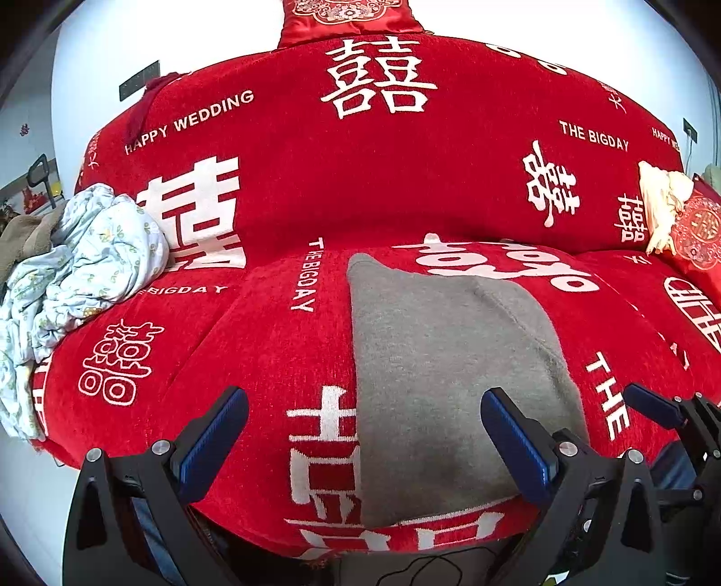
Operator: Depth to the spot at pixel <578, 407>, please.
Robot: 17.0 cm
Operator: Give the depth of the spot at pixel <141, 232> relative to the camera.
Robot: 47.4 cm
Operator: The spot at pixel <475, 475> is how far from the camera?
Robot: 15.1 cm
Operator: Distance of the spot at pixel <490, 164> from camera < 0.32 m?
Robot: no
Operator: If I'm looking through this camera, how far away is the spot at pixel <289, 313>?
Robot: 37.2 cm
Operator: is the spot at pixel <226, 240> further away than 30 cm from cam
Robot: yes
